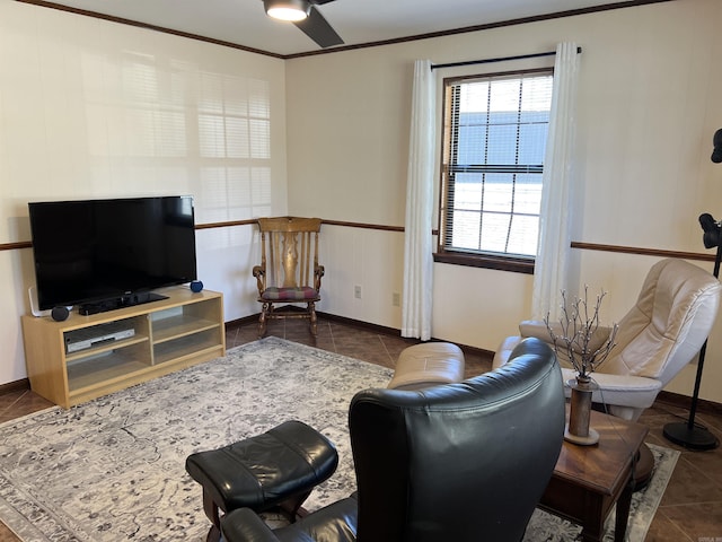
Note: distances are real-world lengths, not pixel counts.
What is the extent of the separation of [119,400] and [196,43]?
9.56ft

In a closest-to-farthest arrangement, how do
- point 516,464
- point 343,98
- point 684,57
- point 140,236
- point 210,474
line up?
point 516,464 < point 210,474 < point 684,57 < point 140,236 < point 343,98

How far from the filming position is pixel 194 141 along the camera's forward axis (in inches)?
180

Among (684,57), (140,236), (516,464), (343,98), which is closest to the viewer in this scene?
(516,464)

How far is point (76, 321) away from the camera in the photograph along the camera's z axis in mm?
3426

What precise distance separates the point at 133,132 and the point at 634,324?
3.72 meters

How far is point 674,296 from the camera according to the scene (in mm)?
2631

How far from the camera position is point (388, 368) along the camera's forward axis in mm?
4129

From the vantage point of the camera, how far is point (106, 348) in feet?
11.8

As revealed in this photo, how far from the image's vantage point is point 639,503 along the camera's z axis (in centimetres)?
246

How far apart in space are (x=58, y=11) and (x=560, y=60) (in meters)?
3.40

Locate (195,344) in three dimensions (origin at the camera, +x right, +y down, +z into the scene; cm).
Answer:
(-133, 59, 429)

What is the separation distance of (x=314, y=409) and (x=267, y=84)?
326 cm

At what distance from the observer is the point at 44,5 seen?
3.52m

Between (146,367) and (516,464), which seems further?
(146,367)

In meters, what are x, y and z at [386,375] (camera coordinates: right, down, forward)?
(0.19, 0.78, 3.99)

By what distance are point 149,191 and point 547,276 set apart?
3143 mm

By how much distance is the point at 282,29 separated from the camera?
4258 millimetres

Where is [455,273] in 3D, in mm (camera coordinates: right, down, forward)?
(790, 24, 4484)

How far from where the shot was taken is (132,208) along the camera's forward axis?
3.82m

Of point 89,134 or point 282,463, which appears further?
point 89,134

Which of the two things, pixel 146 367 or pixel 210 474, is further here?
pixel 146 367

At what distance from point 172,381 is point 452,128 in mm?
2928
